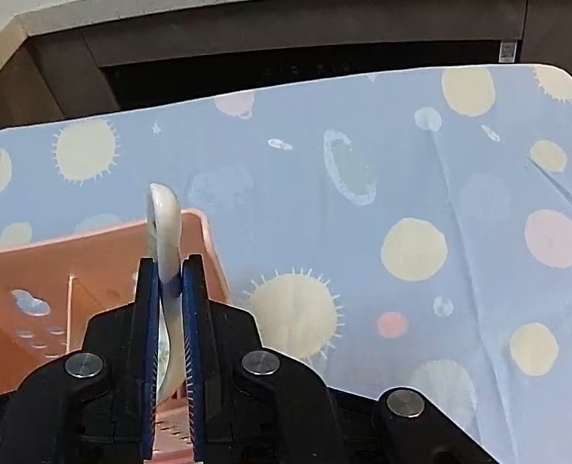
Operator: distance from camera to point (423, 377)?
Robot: About 260 millimeters
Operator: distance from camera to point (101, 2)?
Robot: About 497 millimeters
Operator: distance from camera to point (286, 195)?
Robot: About 348 millimeters
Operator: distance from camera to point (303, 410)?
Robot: About 69 millimeters
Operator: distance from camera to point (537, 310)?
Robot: About 272 millimeters
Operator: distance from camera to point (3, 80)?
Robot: About 512 millimeters
